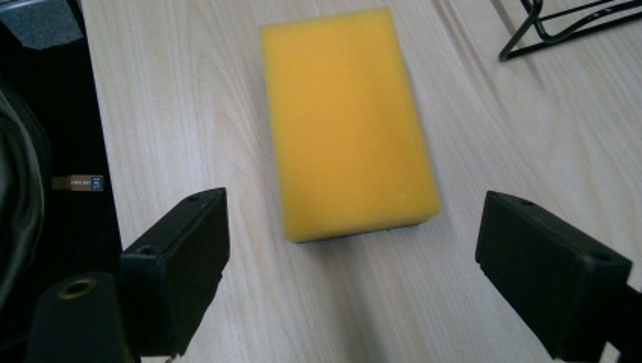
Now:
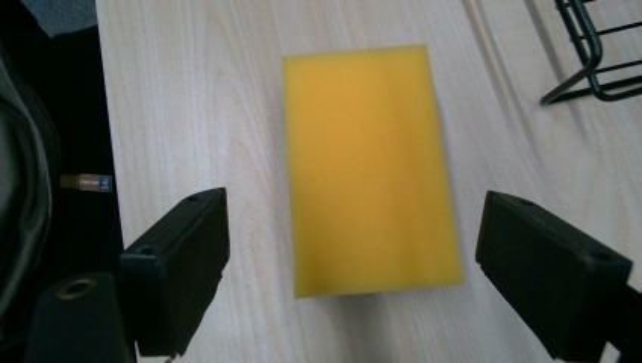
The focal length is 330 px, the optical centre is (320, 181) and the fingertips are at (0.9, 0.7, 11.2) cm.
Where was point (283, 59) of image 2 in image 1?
[260, 29]
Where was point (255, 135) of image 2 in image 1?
[239, 107]
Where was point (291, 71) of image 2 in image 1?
[268, 40]
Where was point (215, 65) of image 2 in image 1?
[198, 49]
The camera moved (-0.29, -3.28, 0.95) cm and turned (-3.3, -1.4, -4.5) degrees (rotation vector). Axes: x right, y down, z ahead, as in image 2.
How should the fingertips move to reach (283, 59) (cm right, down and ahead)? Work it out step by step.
Same point in image 1: (260, 29)
Lens distortion: small
Corrected for the turn = (260, 29) rotated by (3.3, 1.4, 4.5) degrees = (280, 2)
Parallax in y = 2 - 59 = -57 px
Pixels from centre = 2 - 181 = -179 px
Depth = (focal length · move down - pixels from centre · move ahead) / parallax = (330 · (-3.28) - (-179) · 0.95) / (-57) = (-1082.4 - (-170.05)) / (-57) = -912.35 / (-57) = 16.0 cm
Right of the camera = (x - centre x) · depth / focal length = (283 - 320) · 16.0 / 330 = -1.8 cm
Down from the camera = (y - centre y) · depth / focal length = (59 - 181) · 16.0 / 330 = -5.9 cm
From the fingertips = (right, down, depth) - fingertips = (-1.8, -5.9, 16.0) - (0.9, 0.7, 11.2) = (-2.7, -6.6, 4.8) cm
Between the fingers? no
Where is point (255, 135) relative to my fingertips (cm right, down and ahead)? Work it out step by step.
Same point in image 1: (239, 107)
Lens distortion: small
Corrected for the turn = (239, 107) rotated by (3.3, 1.4, 4.5) degrees = (253, 81)
Parallax in y = 81 - 135 = -54 px
Pixels from centre = 81 - 181 = -100 px
Depth = (focal length · move down - pixels from centre · move ahead) / parallax = (330 · (-3.28) - (-100) · 0.95) / (-54) = (-1082.4 - (-95)) / (-54) = -987.4 / (-54) = 18.3 cm
Right of the camera = (x - centre x) · depth / focal length = (255 - 320) · 18.3 / 330 = -3.6 cm
Down from the camera = (y - centre y) · depth / focal length = (135 - 181) · 18.3 / 330 = -2.6 cm
From the fingertips = (right, down, depth) - fingertips = (-3.6, -2.6, 18.3) - (0.9, 0.7, 11.2) = (-4.5, -3.3, 7.1) cm
Between the fingers? no
